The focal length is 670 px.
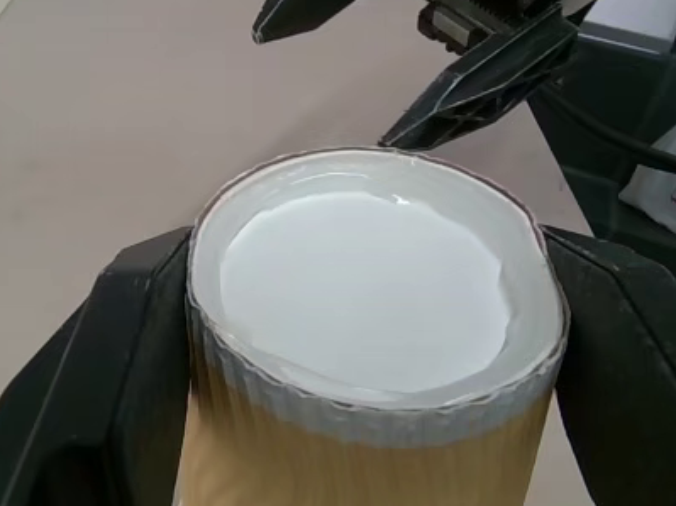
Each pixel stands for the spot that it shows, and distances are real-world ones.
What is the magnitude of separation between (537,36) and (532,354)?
16.0 cm

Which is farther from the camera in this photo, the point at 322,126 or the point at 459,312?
the point at 322,126

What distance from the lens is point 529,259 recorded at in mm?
97

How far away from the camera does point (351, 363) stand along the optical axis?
3.24 inches

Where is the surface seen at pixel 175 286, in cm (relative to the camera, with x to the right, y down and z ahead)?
(-2.1, 0.4, 8.6)

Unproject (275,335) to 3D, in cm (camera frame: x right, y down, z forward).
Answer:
(-0.8, 1.0, 8.4)

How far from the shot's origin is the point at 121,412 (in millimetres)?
62

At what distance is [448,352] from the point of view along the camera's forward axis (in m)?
0.09

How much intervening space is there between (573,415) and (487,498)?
0.01m

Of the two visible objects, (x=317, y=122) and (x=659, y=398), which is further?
(x=317, y=122)

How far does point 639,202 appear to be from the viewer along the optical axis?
3.595 feet

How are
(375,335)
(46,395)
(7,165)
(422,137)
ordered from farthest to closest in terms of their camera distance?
(7,165)
(422,137)
(375,335)
(46,395)

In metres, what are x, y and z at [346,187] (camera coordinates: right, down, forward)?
(0.001, -0.011, 0.110)

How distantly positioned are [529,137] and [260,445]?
0.40 meters

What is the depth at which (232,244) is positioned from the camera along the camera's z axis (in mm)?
98

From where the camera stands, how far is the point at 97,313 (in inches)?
2.83

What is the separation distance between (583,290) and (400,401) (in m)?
0.03

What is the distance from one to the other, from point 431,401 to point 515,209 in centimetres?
4.1

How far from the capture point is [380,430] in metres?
0.08

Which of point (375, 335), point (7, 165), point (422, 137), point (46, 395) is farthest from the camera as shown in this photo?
point (7, 165)

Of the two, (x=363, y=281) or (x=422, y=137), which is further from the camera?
(x=422, y=137)

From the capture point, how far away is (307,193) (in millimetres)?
109

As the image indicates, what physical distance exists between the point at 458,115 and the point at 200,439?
13.8 centimetres
